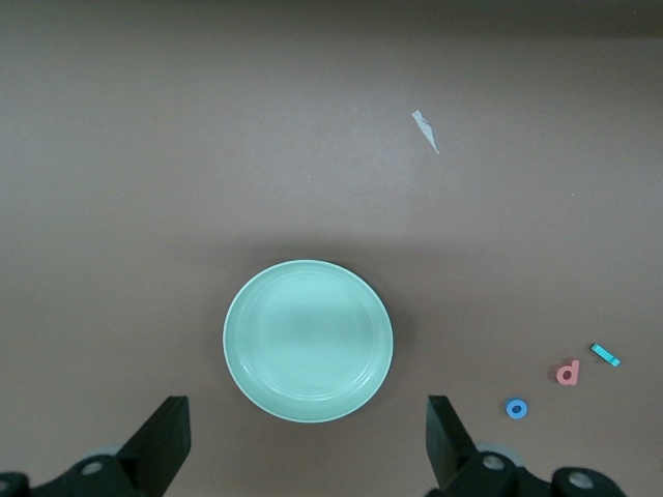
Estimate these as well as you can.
Compared with the jaws, the green plate located at 309,337 is off to the left.
Looking down the gripper's axis, the fingertips are behind the green plate located at 309,337 by 31.8 centimeters.
